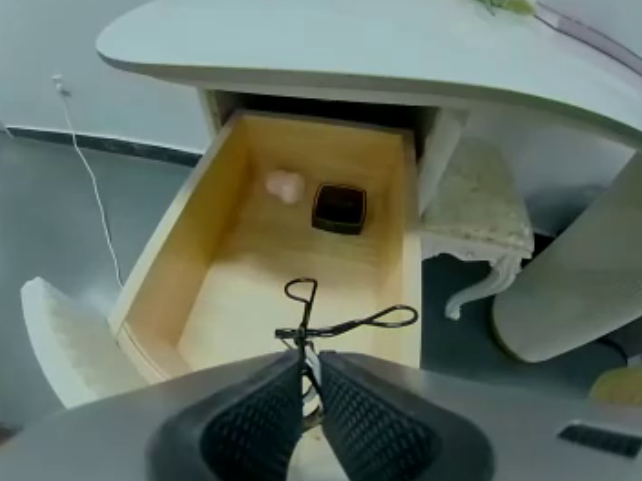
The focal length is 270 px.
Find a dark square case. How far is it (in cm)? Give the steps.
Location: (340, 206)
Endpoints: (314, 209), (365, 209)
Apparent size = 365 - 314 = 51 px
Real size ≈ 6.3 cm
Distance from the camera = focal length * real size / apparent size = 270 * 6.3 / 51 = 33.4 cm
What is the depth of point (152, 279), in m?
0.20
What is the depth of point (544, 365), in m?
0.67
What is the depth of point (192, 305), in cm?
28.0
